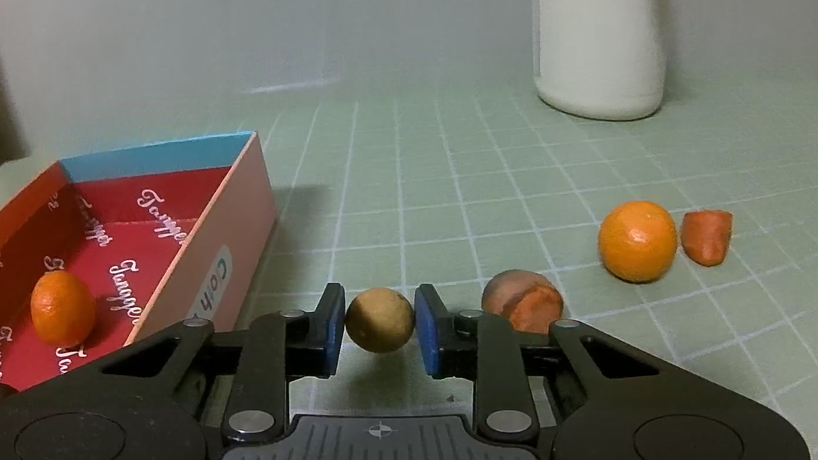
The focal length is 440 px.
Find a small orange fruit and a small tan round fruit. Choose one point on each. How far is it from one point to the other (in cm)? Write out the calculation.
Small orange fruit: pixel (637, 240), depth ≈ 16.8 cm
Small tan round fruit: pixel (379, 320), depth ≈ 13.2 cm
Offset in the image plane ≈ 11.4 cm
Depth offset = 16.8 - 13.2 = 3.6 cm
Straight-line distance = √(offset in the image plane² + depth offset²) = √(11.4² + 3.6²) = 12.0 cm
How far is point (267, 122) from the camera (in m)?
0.423
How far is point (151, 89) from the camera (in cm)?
47.9
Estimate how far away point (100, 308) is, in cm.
20.3
